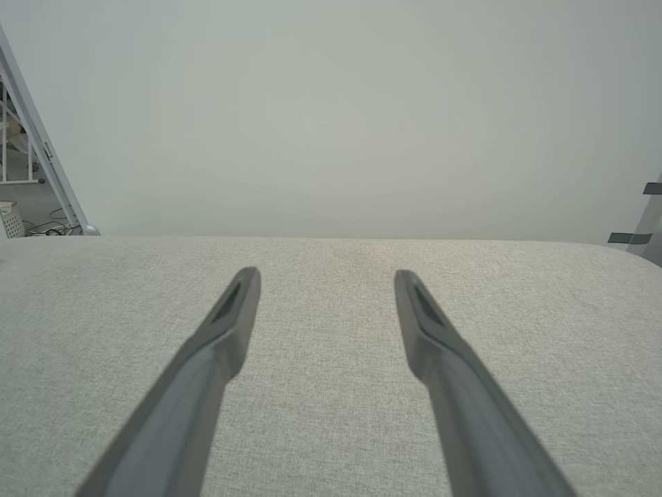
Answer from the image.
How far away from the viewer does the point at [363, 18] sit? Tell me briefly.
Estimated at 19.4 in.
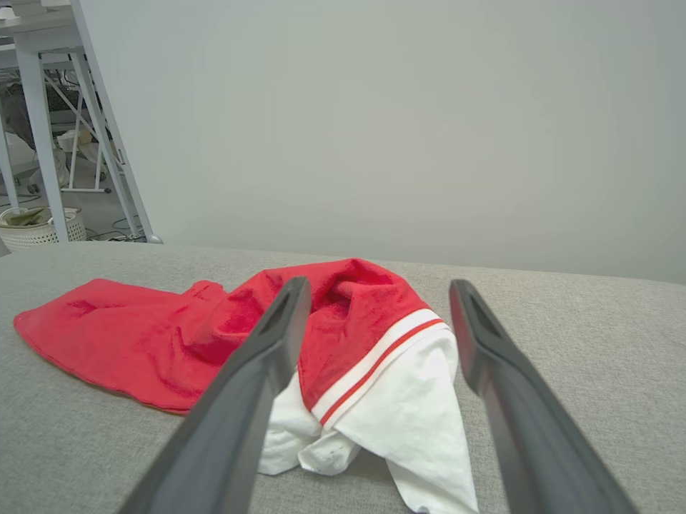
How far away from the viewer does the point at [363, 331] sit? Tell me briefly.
Estimated at 8.5 in.
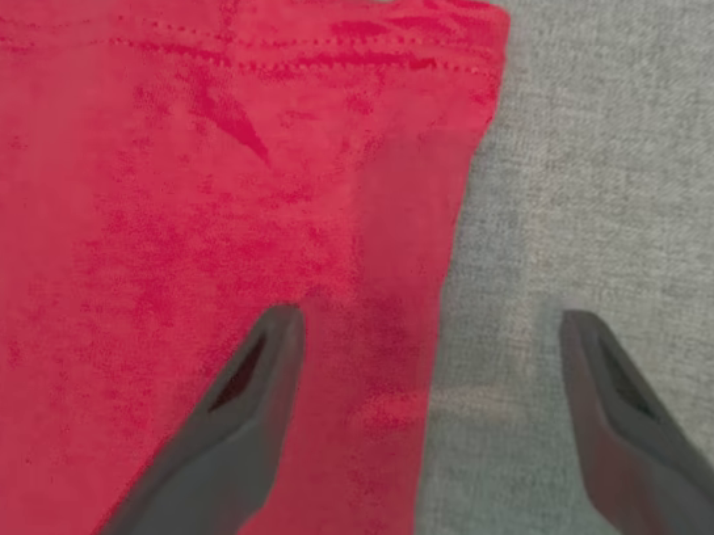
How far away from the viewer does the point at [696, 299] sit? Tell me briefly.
Estimated at 5.3 in.
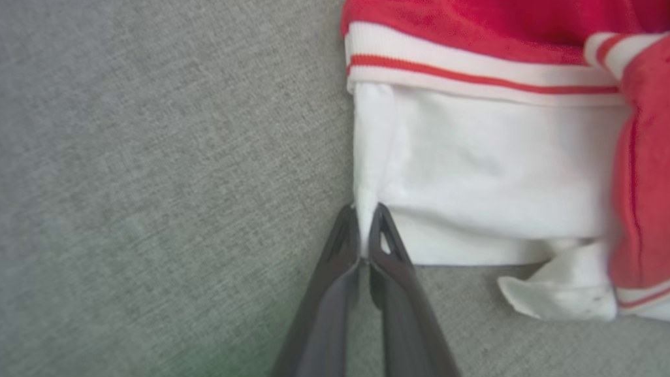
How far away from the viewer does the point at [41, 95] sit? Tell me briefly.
Estimated at 3.6 in.
